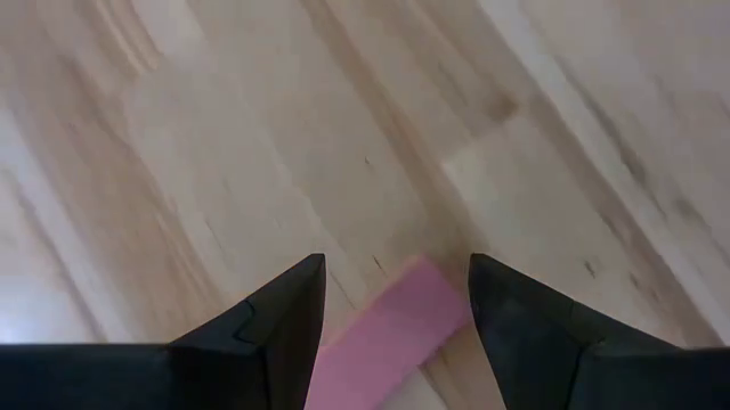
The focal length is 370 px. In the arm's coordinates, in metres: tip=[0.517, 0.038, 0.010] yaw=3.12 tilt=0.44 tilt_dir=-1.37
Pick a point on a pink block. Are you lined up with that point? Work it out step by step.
Pink block: pixel (382, 335)
Spot straight below the gripper: (402, 268)
Error right in the picture ≈ -0.008 m
Error up in the picture ≈ -0.022 m
Picture right, in the arm's axes = (cos(yaw), sin(yaw)) = (cos(3.12), sin(3.12)) = (-1.000, 0.022)
Picture up, in the arm's axes = (-sin(yaw), cos(yaw)) = (-0.022, -1.000)
Move = error right × picture right + error up × picture up = -0.008 × (-1.000, 0.022) + (-0.022) × (-0.022, -1.000) = (0.008, 0.022) m
Goal = tip + move = (0.517, 0.038) + (0.008, 0.022) = (0.525, 0.060) m
Length of the move = √(0.008² + 0.022²) = 0.023 m
Lined up (within 0.02 m)? 0.023 ≥ 0.02, so no
